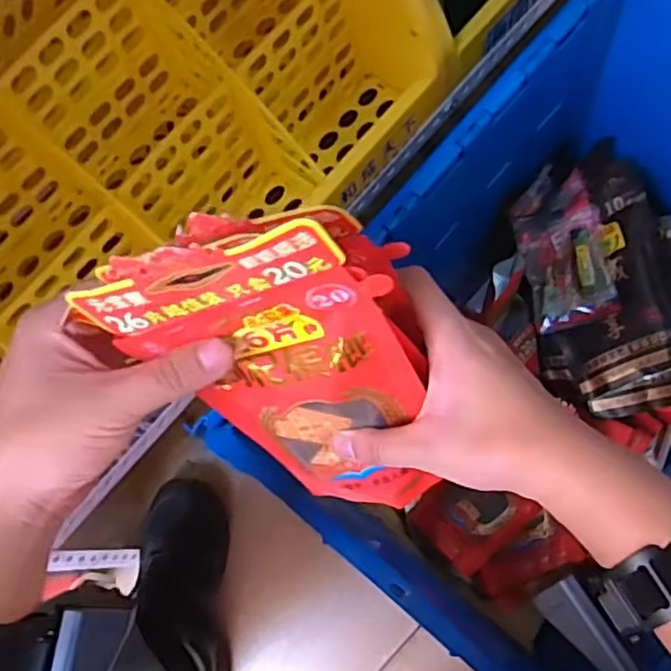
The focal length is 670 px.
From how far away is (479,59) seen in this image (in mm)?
749

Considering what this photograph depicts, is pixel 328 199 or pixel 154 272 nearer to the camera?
pixel 154 272

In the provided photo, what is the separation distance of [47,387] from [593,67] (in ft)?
2.07

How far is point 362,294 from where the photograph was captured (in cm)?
30.9

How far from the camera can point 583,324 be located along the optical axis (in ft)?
2.35

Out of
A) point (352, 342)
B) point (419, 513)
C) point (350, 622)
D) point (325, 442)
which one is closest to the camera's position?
point (352, 342)

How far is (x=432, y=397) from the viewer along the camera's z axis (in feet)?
1.18

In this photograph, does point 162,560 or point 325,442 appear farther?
point 162,560

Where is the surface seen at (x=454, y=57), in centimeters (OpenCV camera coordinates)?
(12.4, -27.4, 70.2)

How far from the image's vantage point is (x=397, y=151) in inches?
28.69

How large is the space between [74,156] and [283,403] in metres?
0.45

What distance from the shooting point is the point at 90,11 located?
0.65m

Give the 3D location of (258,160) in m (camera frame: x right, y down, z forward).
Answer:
(-0.073, -0.176, 0.748)

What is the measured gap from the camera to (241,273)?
0.29 meters

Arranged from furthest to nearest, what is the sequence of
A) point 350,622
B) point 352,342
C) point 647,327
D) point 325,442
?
point 350,622 → point 647,327 → point 325,442 → point 352,342

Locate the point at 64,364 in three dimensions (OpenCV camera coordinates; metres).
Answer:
(-0.122, 0.016, 0.333)

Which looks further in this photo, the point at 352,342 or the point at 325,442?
the point at 325,442

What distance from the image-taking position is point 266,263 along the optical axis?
28.5 centimetres

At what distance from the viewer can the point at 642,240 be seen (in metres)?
0.70

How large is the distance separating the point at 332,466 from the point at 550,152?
1.764 feet

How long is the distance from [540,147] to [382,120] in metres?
0.18

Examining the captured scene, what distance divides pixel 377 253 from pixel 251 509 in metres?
0.63

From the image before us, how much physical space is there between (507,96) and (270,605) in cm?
66.2
